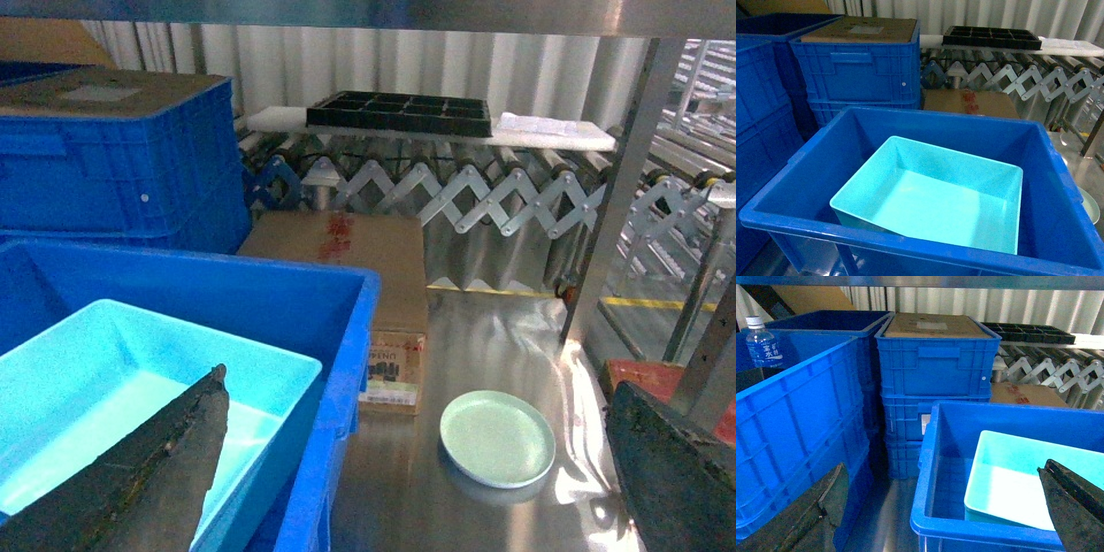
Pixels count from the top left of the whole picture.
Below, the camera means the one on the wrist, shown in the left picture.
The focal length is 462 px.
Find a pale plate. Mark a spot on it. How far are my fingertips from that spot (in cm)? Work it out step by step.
Where the fingertips would meet: pixel (412, 390), depth ~ 10.1 cm
Pale plate: pixel (499, 436), depth ~ 77.8 cm
Ahead = object depth - fingertip depth = 77.8 - 10.1 = 67.7 cm
Right of the fingertips ~ 20.8 cm
Down from the fingertips ~ 23.2 cm
Distance = sqrt(ahead**2 + right**2 + down**2) = sqrt(67.7**2 + 20.8**2 + 23.2**2) = 74.5 cm
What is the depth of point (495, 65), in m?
1.483
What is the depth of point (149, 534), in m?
0.072
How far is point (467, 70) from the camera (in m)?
1.550
